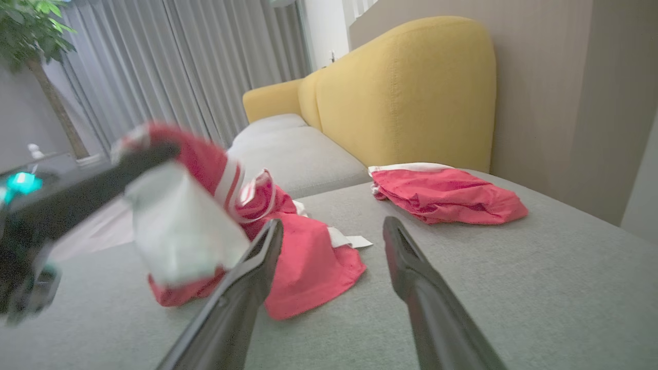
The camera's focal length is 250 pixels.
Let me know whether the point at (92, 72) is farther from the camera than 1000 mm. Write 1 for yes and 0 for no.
1
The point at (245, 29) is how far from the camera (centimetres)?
Estimated at 309 cm.
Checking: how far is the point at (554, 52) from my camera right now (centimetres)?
The point at (554, 52) sits about 50 cm away.
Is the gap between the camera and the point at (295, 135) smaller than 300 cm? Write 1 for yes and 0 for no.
1
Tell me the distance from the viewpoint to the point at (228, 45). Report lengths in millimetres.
The camera is 3117 mm from the point at (228, 45).
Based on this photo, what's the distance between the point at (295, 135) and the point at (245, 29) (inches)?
Somewhere around 107 in.
